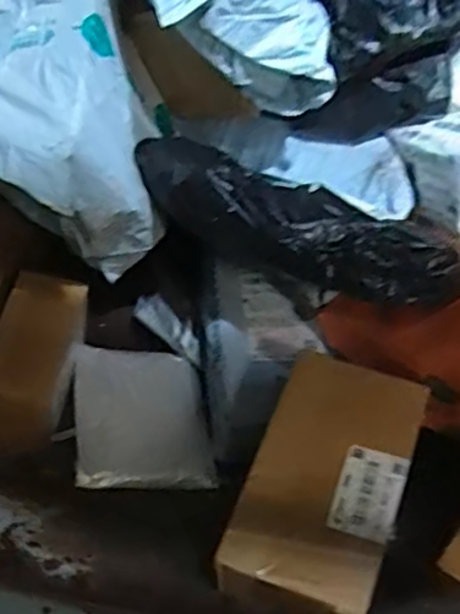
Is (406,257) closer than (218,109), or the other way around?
(406,257)

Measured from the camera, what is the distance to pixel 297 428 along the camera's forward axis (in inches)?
22.60

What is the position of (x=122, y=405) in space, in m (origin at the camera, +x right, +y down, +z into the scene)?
(-0.114, 0.106, 0.719)

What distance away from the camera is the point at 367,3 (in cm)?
59.3

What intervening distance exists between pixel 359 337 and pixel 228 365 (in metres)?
0.128

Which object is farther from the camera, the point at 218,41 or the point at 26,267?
the point at 26,267

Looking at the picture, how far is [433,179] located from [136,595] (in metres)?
0.422

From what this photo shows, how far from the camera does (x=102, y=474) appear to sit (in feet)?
2.127

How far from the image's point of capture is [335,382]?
1.978 feet

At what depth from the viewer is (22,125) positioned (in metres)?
0.549

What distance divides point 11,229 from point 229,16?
0.295 metres

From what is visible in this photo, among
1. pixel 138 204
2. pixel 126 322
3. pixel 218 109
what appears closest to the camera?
pixel 138 204

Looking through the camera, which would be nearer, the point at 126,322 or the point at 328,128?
the point at 328,128

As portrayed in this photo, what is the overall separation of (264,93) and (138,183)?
12.6 centimetres

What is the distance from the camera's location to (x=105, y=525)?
58.4 centimetres

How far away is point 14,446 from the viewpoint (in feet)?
2.069

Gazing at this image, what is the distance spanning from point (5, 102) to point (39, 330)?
0.203m

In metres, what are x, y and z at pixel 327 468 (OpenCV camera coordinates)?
(0.074, 0.128, 0.548)

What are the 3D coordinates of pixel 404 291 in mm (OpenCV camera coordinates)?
(124, -8, 540)

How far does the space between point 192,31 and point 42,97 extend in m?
0.125

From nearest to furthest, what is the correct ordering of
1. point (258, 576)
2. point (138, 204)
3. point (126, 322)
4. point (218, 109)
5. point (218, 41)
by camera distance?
1. point (258, 576)
2. point (218, 41)
3. point (138, 204)
4. point (218, 109)
5. point (126, 322)

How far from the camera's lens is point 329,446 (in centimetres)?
56.0

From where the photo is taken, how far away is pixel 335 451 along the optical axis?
557 mm
